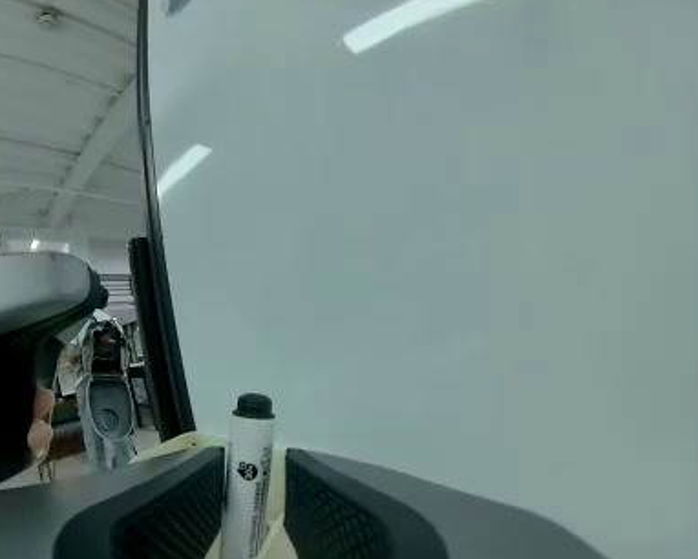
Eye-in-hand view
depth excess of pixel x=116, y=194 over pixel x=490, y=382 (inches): 77.4
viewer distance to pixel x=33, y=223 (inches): 63.0
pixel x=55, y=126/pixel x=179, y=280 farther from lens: pixel x=55, y=126
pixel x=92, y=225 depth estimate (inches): 84.3
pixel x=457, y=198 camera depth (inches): 4.2
